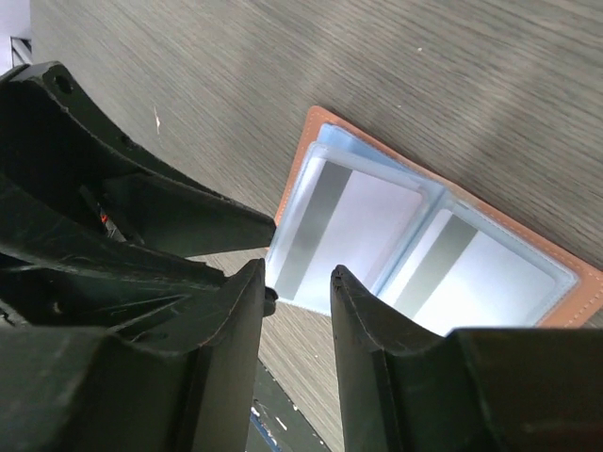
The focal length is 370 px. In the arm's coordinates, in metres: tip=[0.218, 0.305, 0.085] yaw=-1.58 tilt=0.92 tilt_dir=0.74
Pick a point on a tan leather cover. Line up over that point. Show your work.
Tan leather cover: at (582, 301)
Where the gripper would land: (370, 240)
Offset right in the picture: about 0.090 m
Offset up in the picture: about -0.008 m
Picture right, in the arm's axes = (cos(yaw), sin(yaw)) = (cos(-1.58), sin(-1.58)) = (-0.009, -1.000)
Picture up, in the arm's axes = (-sin(yaw), cos(yaw)) = (1.000, -0.009)
Move = offset right * picture right + offset up * picture up = 0.090 * (-0.009, -1.000) + (-0.008) * (1.000, -0.009) = (-0.009, -0.090) m
Target = tip + move = (0.218, 0.305) + (-0.009, -0.090) = (0.209, 0.215) m
Length of the move = sqrt((-0.009)^2 + (-0.090)^2) = 0.090 m
Lined up already (within 0.02 m)? 0.090 >= 0.02, so no
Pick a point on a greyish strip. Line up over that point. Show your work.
Greyish strip: at (318, 221)
Where the gripper would land: (370, 240)
Offset right in the picture: about -0.024 m
Offset up in the picture: about 0.009 m
Picture right, in the arm's axes = (cos(yaw), sin(yaw)) = (cos(-1.58), sin(-1.58)) = (-0.009, -1.000)
Picture up, in the arm's axes = (-sin(yaw), cos(yaw)) = (1.000, -0.009)
Move = offset right * picture right + offset up * picture up = -0.024 * (-0.009, -1.000) + 0.009 * (1.000, -0.009) = (0.009, 0.024) m
Target = tip + move = (0.218, 0.305) + (0.009, 0.024) = (0.227, 0.329) m
Length of the move = sqrt(0.009^2 + 0.024^2) = 0.026 m
Lined up already (within 0.02 m)? 0.026 >= 0.02, so no
